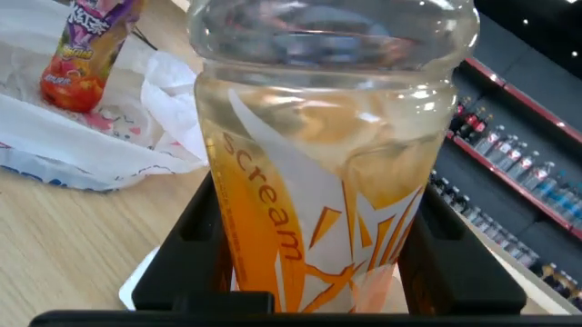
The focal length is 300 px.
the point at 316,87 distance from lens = 2.5 inches.
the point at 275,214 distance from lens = 2.8 inches.
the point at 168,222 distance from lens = 13.4 inches.
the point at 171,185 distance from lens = 15.5 inches.
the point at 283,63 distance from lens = 2.5 inches.
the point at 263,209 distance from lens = 2.8 inches.
